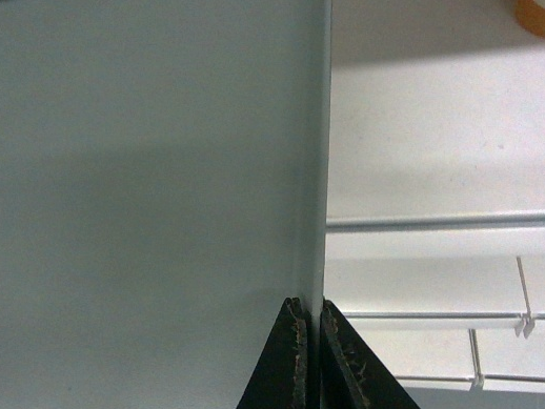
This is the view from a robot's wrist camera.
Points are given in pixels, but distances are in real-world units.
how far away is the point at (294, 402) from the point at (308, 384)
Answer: approx. 0.017m
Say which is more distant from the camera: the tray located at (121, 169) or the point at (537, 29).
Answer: the point at (537, 29)
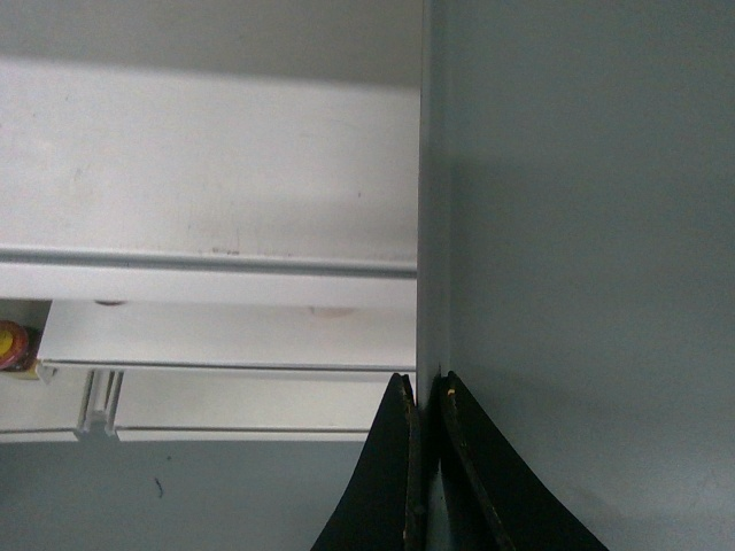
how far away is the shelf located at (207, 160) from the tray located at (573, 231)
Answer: approx. 0.233m
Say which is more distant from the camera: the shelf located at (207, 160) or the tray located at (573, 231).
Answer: the shelf
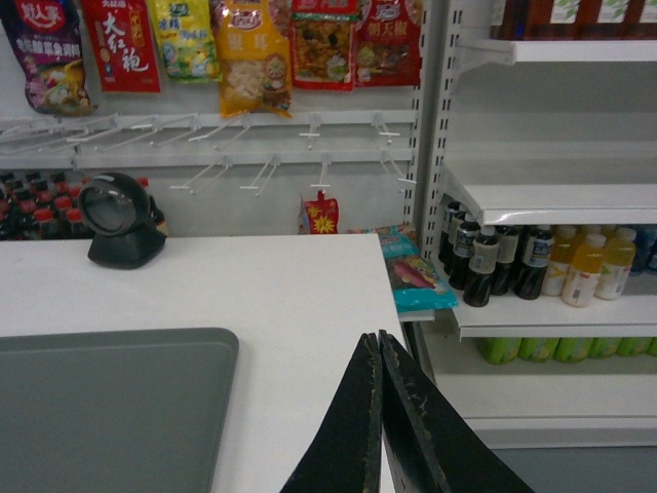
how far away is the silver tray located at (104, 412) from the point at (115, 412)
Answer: approx. 0.011m
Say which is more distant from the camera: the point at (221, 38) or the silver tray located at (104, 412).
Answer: the point at (221, 38)
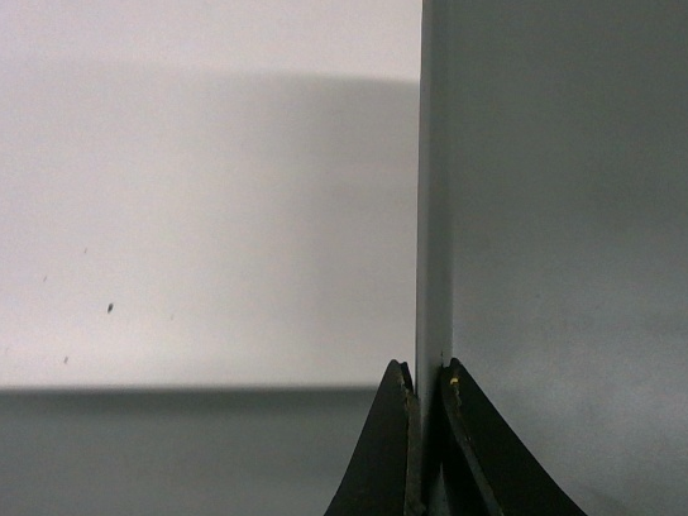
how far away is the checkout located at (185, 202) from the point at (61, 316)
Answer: approx. 0.078m
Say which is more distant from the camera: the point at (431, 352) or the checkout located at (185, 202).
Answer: the checkout located at (185, 202)
